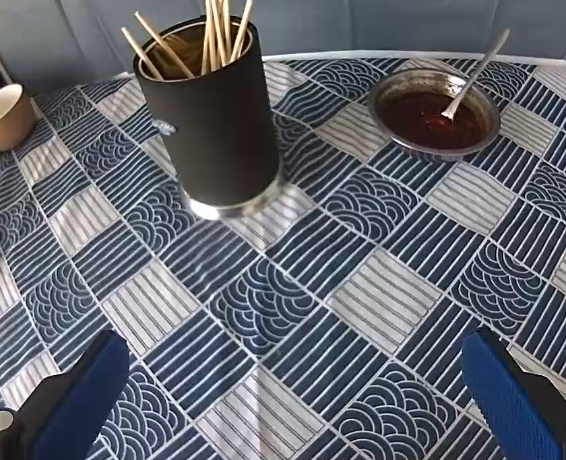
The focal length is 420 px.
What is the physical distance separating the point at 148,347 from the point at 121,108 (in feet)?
1.18

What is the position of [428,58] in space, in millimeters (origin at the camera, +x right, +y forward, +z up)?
(206, 528, 242)

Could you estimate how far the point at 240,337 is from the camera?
346 millimetres

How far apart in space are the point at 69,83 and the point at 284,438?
626 millimetres

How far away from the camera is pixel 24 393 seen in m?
0.33

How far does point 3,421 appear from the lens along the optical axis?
6.7cm

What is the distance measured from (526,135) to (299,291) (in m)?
0.34

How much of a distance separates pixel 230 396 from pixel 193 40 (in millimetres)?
315

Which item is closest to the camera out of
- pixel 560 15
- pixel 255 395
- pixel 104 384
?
pixel 104 384

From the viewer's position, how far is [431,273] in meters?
0.36

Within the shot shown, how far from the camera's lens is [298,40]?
1.750ft

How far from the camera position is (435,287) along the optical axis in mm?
350

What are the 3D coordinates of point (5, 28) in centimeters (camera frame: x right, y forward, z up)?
(-45.2, 50.3, 32.0)

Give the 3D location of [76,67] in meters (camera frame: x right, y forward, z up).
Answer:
(-0.337, 0.577, 0.260)

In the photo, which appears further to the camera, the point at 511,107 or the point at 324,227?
the point at 511,107

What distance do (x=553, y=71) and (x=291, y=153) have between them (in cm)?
41.9

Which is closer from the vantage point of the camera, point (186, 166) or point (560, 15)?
point (186, 166)

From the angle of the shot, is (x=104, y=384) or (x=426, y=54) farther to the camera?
(x=426, y=54)

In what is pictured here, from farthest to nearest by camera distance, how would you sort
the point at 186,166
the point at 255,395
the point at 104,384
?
1. the point at 186,166
2. the point at 255,395
3. the point at 104,384

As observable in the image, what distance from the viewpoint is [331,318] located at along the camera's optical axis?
0.34 metres

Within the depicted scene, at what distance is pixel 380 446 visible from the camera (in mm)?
282

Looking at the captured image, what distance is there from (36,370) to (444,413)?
0.37 metres

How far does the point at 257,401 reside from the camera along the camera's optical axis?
0.31 meters
